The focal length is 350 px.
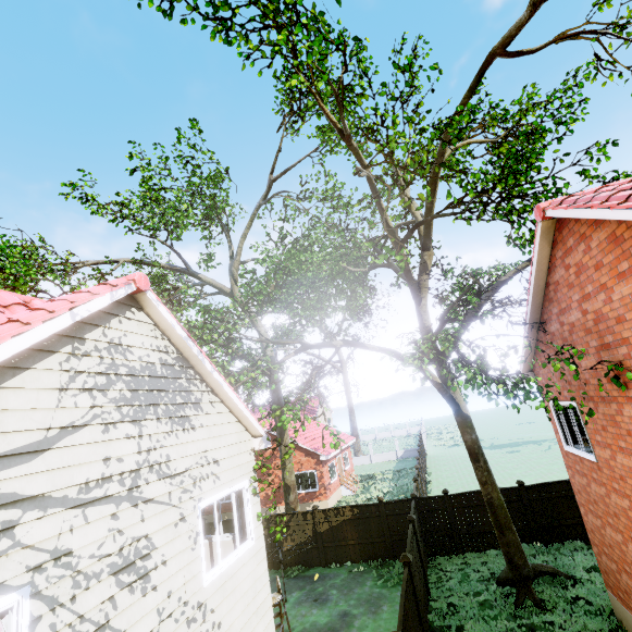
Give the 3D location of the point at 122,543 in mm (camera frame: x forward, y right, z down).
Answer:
(4993, -2762, 3254)

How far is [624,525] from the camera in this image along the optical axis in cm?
742

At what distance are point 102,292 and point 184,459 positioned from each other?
3404 mm

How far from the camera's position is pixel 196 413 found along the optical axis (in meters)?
7.24

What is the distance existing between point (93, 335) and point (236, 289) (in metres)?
17.2

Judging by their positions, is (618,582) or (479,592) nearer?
(618,582)

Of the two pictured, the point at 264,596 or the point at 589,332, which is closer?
the point at 589,332

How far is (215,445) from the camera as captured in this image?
25.0 ft

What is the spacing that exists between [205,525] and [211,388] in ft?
45.7

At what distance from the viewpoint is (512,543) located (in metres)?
11.0

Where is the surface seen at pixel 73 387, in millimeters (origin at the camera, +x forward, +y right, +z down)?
(4872, -3350, 999)

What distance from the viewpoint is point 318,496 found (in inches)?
972

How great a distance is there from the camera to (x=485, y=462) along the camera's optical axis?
1175cm

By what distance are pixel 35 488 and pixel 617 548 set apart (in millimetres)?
11694

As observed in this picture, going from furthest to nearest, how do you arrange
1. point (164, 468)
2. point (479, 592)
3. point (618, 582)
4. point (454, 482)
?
point (454, 482)
point (479, 592)
point (618, 582)
point (164, 468)

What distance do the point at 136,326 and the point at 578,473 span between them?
11.6 metres

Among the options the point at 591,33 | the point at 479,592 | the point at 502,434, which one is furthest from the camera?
the point at 502,434

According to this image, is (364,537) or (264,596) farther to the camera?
(364,537)

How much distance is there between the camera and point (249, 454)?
8.89 m

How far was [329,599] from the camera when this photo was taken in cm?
1291

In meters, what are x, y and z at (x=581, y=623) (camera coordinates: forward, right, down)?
(9.10, 7.13, 8.28)

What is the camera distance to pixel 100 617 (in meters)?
4.46

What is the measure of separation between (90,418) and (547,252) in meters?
9.36
